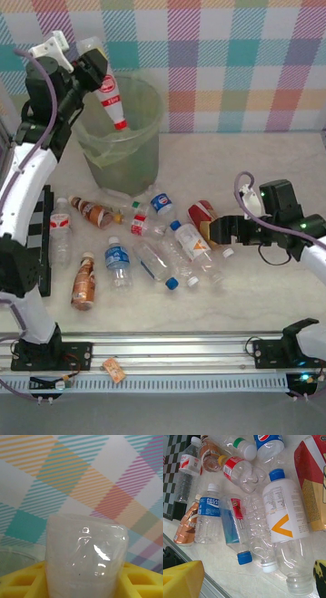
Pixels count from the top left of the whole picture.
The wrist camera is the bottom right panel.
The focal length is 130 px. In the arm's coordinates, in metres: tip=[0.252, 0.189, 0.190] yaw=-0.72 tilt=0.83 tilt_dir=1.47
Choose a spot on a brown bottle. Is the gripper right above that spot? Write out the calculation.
Brown bottle: at (186, 526)
Going straight down, the gripper lands at: (309, 552)
Offset right in the picture ≈ -0.335 m
Offset up in the picture ≈ 0.064 m
Picture right, in the arm's axes = (cos(yaw), sin(yaw)) = (cos(-0.72), sin(-0.72)) = (0.752, -0.659)
Picture up, in the arm's axes = (-sin(yaw), cos(yaw)) = (0.659, 0.752)
Move = offset right × picture right + offset up × picture up = -0.335 × (0.752, -0.659) + 0.064 × (0.659, 0.752) = (-0.210, 0.269) m
New position = tip + move = (0.252, 0.189) + (-0.210, 0.269) = (0.042, 0.458) m
Distance to move = √((-0.210)² + 0.269²) = 0.341 m
Lined up (within 0.02 m)? 0.341 ≥ 0.02, so no
